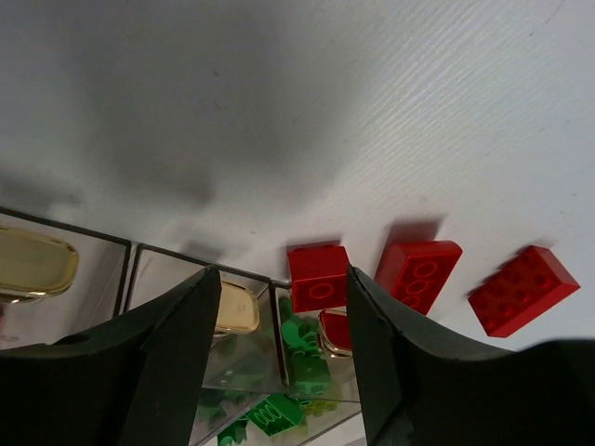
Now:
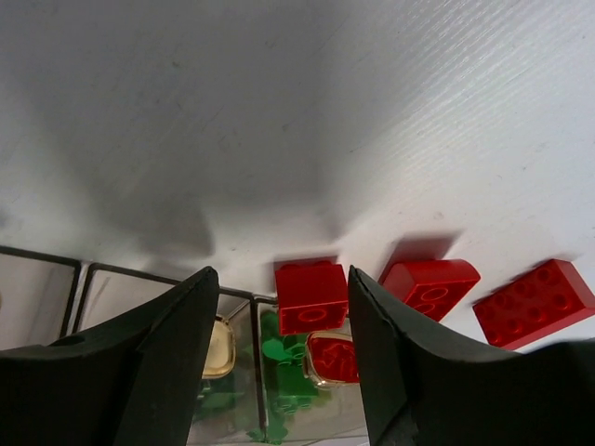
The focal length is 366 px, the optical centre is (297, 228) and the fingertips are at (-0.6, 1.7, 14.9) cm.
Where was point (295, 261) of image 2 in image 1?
[304, 244]
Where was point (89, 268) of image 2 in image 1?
[137, 247]
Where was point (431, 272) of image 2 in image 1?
[421, 249]
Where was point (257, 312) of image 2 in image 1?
[275, 296]
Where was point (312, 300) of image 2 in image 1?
[321, 276]
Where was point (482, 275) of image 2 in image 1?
[465, 251]
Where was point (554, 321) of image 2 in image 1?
[538, 300]
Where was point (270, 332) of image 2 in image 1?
[286, 316]
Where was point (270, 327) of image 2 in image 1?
[286, 312]
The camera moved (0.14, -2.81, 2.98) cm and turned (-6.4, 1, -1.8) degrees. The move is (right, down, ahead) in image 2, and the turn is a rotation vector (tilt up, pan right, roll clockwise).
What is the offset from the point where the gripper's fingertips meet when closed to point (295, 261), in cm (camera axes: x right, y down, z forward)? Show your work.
Same point in image 1: (304, 244)
Lens distortion: small
With the camera's turn undone = (304, 244) rotated by (6.4, -1, 1.8) degrees = (298, 203)
Parallax in y = 203 − 261 = -58 px
Pixels from centre = 203 − 228 = -25 px
Depth = (focal length × move down − pixels from centre × move ahead) / parallax = (366 × (-2.81) − (-25) × 2.98) / (-58) = (-1028.46 − (-74.5)) / (-58) = -953.96 / (-58) = 16.4 cm
Right of the camera = (x − centre x) × depth / focal length = (295 − 297) × 16.4 / 366 = -0.1 cm
Down from the camera = (y − centre y) × depth / focal length = (261 − 228) × 16.4 / 366 = 1.5 cm
From the fingertips = (right, down, depth) − fingertips = (-0.1, 1.5, 16.4) − (-0.6, 1.7, 14.9) = (0.5, -0.2, 1.5) cm
Is that point where the fingertips would close? maybe
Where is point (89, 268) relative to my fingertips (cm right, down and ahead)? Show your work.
Same point in image 1: (137, 247)
Lens distortion: small
With the camera's turn undone = (137, 247) rotated by (6.4, -1, 1.8) degrees = (129, 201)
Parallax in y = 201 − 268 = -67 px
Pixels from centre = 201 − 228 = -27 px
Depth = (focal length × move down − pixels from centre × move ahead) / parallax = (366 × (-2.81) − (-27) × 2.98) / (-67) = (-1028.46 − (-80.46)) / (-67) = -948 / (-67) = 14.1 cm
Right of the camera = (x − centre x) × depth / focal length = (89 − 297) × 14.1 / 366 = -8.0 cm
Down from the camera = (y − centre y) × depth / focal length = (268 − 228) × 14.1 / 366 = 1.5 cm
From the fingertips = (right, down, depth) − fingertips = (-8.0, 1.5, 14.1) − (-0.6, 1.7, 14.9) = (-7.4, -0.2, -0.8) cm
Is that point where the fingertips would close? no
